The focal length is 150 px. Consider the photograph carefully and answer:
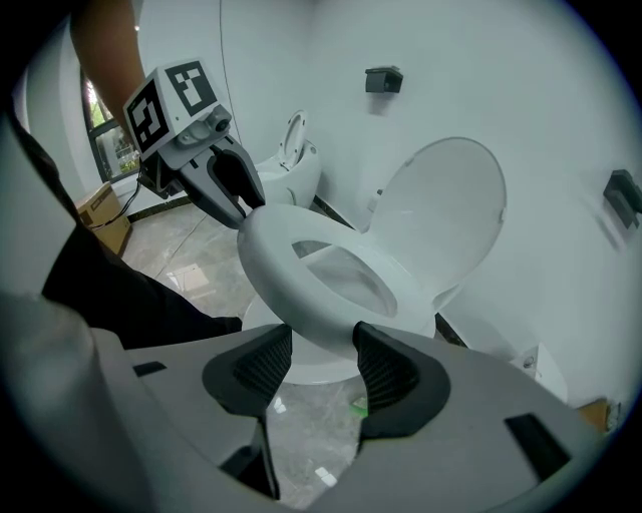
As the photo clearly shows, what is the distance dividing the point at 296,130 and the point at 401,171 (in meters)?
0.874

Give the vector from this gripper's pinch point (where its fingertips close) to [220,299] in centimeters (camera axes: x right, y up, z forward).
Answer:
(-53.0, -18.9, 58.8)

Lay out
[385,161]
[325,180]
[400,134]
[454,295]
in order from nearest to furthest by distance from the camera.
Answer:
[454,295] < [400,134] < [385,161] < [325,180]

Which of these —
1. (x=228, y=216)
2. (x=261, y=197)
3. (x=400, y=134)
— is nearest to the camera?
(x=228, y=216)

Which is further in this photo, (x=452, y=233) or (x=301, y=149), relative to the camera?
(x=301, y=149)

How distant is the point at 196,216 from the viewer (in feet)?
3.696

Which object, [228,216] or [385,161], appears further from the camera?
[385,161]

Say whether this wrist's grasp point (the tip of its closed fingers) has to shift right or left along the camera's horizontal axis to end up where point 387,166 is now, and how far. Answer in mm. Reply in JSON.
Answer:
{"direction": "right", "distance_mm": 371}

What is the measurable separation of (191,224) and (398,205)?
58.79 inches

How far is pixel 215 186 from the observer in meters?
0.135

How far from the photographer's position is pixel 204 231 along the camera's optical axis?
1014 millimetres

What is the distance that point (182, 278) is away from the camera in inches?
28.45

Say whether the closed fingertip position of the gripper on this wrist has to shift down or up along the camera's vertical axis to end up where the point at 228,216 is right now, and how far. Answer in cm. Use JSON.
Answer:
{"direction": "up", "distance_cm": 9.3}

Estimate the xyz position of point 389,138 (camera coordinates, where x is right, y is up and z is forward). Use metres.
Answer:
(0.360, 0.612, 0.658)

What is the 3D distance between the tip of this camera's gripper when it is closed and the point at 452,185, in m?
0.458

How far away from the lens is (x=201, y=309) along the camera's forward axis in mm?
636

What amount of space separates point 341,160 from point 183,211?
5.051 feet

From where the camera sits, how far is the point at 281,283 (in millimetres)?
103

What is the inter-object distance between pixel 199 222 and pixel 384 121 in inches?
60.22

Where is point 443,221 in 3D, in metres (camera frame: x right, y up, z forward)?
(0.327, 0.084, 0.341)

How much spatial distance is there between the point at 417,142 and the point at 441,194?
0.442 metres

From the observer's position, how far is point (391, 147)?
0.672m

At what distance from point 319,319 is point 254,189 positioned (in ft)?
0.608

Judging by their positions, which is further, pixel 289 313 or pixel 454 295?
pixel 454 295

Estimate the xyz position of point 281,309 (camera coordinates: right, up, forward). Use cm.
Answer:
(-2.9, -4.0, 10.2)

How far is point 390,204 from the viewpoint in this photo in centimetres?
45.4

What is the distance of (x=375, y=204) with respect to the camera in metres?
0.899
